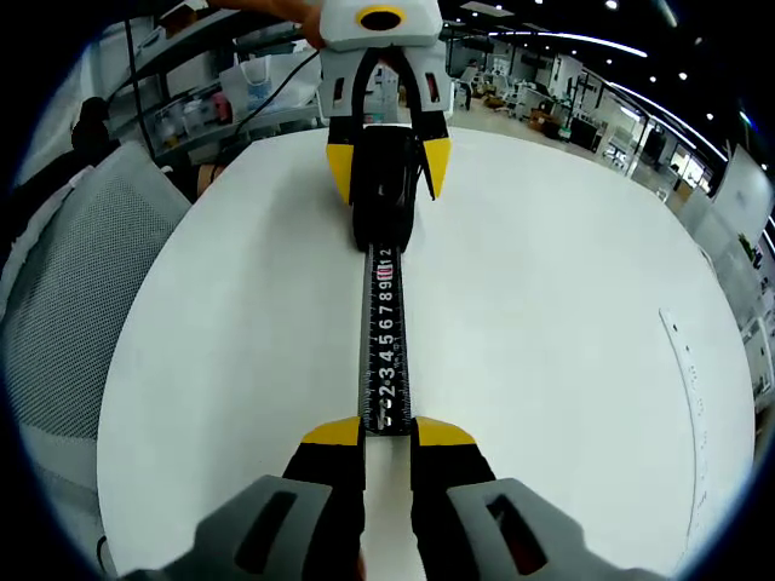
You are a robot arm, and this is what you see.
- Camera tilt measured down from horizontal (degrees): 53
